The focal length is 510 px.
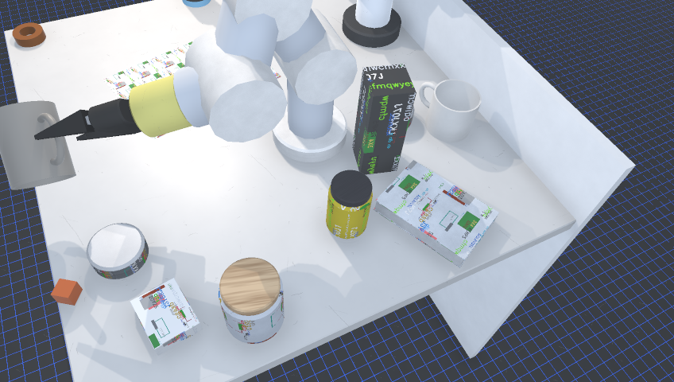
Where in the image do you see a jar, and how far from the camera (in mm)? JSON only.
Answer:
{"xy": [252, 300], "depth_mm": 657}

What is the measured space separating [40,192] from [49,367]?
751 millimetres

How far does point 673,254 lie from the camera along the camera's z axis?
173.2 centimetres

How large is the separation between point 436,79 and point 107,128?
695 mm

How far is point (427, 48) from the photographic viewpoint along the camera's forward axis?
1149 mm

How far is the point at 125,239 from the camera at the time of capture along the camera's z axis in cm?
78.4

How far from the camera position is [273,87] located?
0.657 meters

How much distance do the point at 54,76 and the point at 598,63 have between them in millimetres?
2223

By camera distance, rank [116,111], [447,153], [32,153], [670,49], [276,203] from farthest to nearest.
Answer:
[670,49]
[447,153]
[276,203]
[32,153]
[116,111]

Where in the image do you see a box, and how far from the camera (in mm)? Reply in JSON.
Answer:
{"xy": [382, 118], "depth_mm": 821}

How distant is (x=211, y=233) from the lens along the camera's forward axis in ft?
2.758

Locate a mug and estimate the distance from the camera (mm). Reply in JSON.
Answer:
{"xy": [30, 151], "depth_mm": 707}

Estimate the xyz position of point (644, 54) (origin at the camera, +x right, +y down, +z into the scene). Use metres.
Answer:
(1.448, -0.641, 2.392)

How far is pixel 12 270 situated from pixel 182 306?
1.109 meters

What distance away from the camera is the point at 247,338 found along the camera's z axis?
71.4cm

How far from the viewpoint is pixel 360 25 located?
3.767 ft

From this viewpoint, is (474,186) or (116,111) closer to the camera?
(116,111)

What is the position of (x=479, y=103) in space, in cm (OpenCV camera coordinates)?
(26.6, -16.4, 95.0)

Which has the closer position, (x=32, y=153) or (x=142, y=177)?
(x=32, y=153)

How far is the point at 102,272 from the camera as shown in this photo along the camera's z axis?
76.2 centimetres
